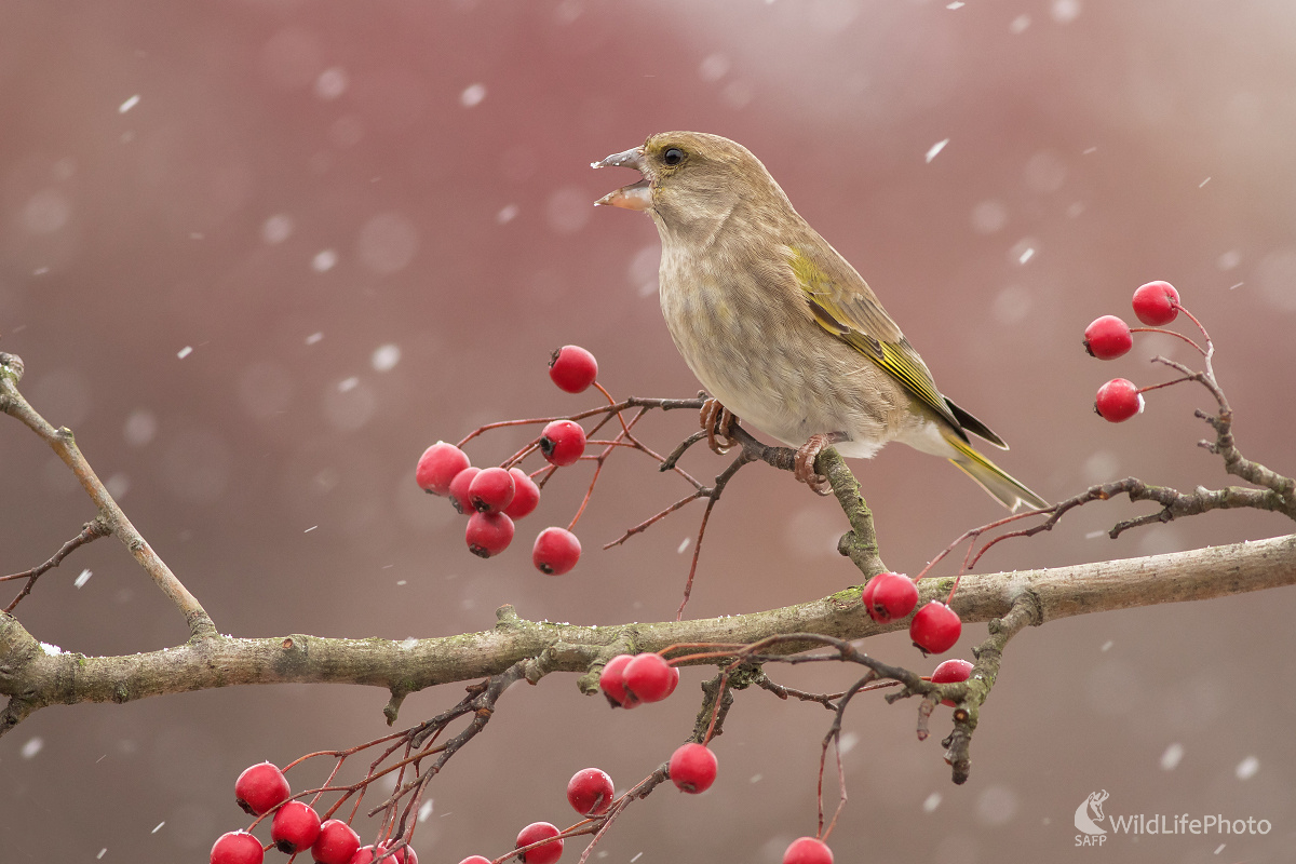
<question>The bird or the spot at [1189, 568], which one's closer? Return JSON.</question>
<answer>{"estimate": "spot at [1189, 568]"}</answer>
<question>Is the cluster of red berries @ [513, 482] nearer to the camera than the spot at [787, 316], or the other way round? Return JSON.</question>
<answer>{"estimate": "cluster of red berries @ [513, 482]"}</answer>
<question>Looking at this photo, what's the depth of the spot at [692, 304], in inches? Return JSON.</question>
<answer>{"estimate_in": 16.2}</answer>
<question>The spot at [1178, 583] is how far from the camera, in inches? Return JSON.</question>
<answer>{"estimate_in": 12.8}</answer>
